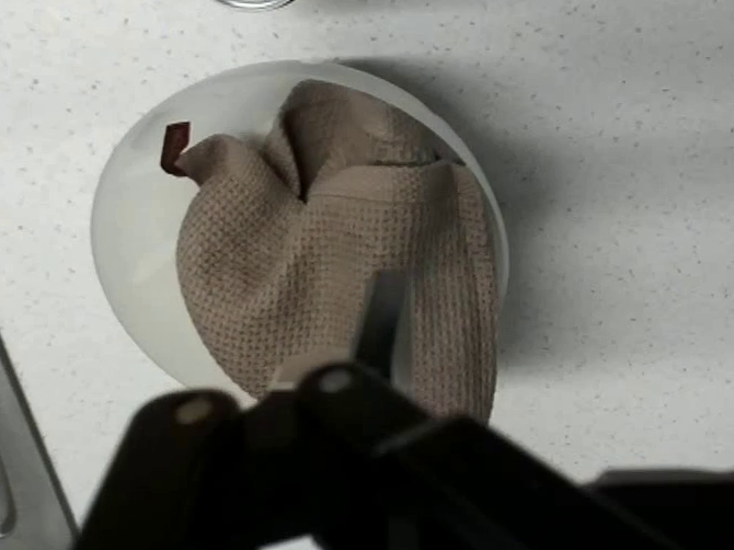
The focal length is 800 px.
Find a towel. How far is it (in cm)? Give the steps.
Location: (336, 239)
Edge pixels: (177, 240), (494, 255)
Span in the image = √((494 − 177)² + (255 − 240)²) = 317 px
Real span ≈ 16.3 cm
Depth = focal length × real span ÷ span in the image = 800 × 16.3 ÷ 317 = 41.1 cm
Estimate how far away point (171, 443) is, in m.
0.099
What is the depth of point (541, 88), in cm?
43.6
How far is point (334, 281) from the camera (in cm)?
38.7
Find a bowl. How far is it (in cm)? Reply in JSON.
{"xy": [138, 221], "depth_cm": 40.5}
